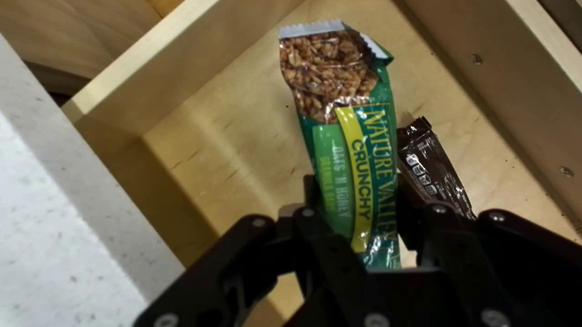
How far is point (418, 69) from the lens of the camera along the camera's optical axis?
0.878 ft

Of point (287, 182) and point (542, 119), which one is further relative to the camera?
point (287, 182)

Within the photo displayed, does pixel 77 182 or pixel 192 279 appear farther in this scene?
pixel 77 182

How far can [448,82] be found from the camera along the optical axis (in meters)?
0.266

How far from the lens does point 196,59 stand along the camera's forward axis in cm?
23.1

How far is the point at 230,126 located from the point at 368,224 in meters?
0.166

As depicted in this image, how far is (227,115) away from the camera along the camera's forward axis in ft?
0.918

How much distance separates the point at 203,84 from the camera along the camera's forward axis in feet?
0.907

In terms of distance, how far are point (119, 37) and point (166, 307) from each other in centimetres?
45.2

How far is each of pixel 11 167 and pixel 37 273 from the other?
4.3 cm

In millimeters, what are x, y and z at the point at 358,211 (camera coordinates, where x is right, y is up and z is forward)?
(29, -24, 151)

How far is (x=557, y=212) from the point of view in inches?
10.45

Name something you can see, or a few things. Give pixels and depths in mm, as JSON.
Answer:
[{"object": "brown-wrapped bar", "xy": [434, 166], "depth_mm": 239}, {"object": "green granola bar", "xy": [336, 68], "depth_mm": 150}]

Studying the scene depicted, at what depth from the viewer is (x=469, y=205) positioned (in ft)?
0.784

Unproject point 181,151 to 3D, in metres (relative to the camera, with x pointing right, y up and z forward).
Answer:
(-0.096, 0.007, 0.283)

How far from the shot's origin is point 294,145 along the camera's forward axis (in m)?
0.277

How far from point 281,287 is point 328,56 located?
0.205 m

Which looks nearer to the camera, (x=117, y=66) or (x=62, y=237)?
(x=62, y=237)
